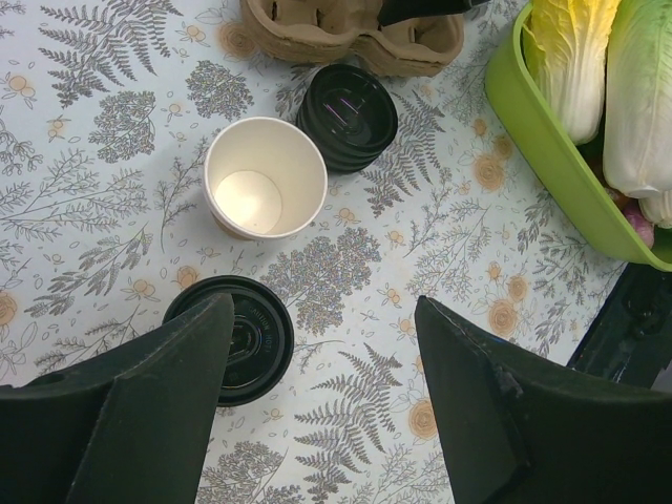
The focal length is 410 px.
Pixel column 34, row 445: less than 8 cm from camera? Yes or no?
Yes
Compute the depth of pixel column 383, row 105 in camera coordinates. A rough figure will do. Tell me briefly.
Pixel column 383, row 105 sits 39 cm from the camera.
Please tell me the depth of pixel column 456, row 305 as seen from the camera. A rough figure will do. Use a full sentence.
The camera is separated from pixel column 456, row 305 by 45 cm.
Straight-line distance, pixel column 383, row 105 to pixel column 462, row 416? A rough figure will do. Use a full sentence.
The segment joining pixel column 383, row 105 and pixel column 462, row 416 has a length of 34 cm.
Pixel column 65, row 119 is how far from the camera? A rough figure will do. Use a full sentence.
From the lens, pixel column 65, row 119 is about 34 cm away.
How much is the distance from pixel column 449, row 59 to pixel column 456, row 305? A rough figure will do. Use a full sentence.
A straight line from pixel column 449, row 59 to pixel column 456, row 305 would be 25 cm long.
I want to know how far pixel column 65, row 119 is from pixel column 34, row 445. A rough figure will do. Use a full sentence.
The distance of pixel column 65, row 119 from pixel column 34, row 445 is about 37 cm.
